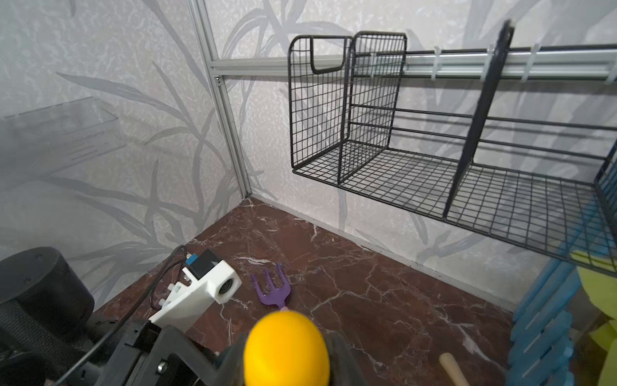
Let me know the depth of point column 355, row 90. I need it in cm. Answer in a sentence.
From the viewpoint of this photo, point column 355, row 90 is 46 cm away.

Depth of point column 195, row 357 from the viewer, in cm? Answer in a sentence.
From the viewpoint of this photo, point column 195, row 357 is 17 cm away.

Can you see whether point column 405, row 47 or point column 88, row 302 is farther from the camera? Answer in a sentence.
Between point column 88, row 302 and point column 405, row 47, the one that lies farther from the camera is point column 405, row 47.

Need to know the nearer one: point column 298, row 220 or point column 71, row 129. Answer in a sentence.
Of the two, point column 298, row 220 and point column 71, row 129, the one nearest the camera is point column 71, row 129.

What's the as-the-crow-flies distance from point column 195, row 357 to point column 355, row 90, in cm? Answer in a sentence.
The segment joining point column 195, row 357 and point column 355, row 90 has a length of 44 cm.

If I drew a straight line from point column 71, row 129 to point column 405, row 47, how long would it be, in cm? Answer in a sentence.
In the real scene, point column 71, row 129 and point column 405, row 47 are separated by 65 cm, point to point.

